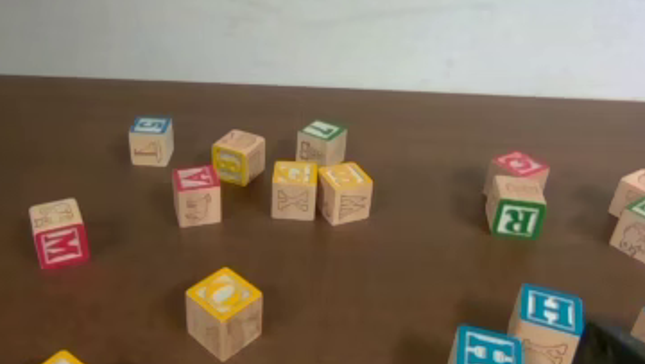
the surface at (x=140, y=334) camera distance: 12.6 in
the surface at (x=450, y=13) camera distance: 23.3 in
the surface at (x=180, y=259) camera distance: 14.8 in
